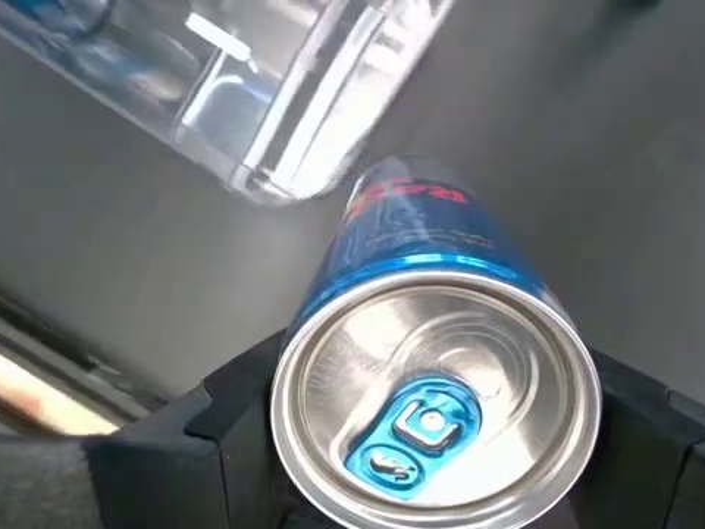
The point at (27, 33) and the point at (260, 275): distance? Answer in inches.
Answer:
~8.4 inches
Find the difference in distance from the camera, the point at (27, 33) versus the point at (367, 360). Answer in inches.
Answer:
~9.2 inches
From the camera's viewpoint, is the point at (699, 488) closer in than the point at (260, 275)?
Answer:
Yep
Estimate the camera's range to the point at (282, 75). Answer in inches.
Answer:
~11.8 inches
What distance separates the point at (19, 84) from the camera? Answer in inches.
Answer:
~12.3 inches
